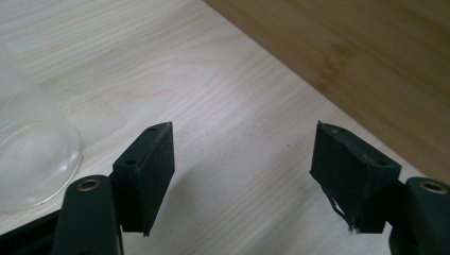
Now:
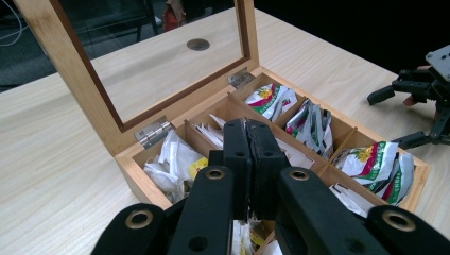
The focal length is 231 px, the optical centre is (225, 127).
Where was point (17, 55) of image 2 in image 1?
out of view
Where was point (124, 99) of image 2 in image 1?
out of view
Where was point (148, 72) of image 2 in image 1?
out of view
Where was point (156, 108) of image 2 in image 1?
out of view
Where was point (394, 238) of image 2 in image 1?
on the gripper
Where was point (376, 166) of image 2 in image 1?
out of view
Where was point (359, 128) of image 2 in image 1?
out of view
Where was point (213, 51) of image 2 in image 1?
out of view
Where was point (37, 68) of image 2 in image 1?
out of view
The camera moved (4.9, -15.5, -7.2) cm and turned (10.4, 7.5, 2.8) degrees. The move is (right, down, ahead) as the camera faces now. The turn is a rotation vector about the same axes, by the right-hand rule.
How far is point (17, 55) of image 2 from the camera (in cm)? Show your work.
Match in image 1: out of view, so can't triangulate
Depth ~ 146.0 cm
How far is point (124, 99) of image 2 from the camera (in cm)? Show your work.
Match in image 1: out of view, so can't triangulate
Depth ~ 21.6 cm
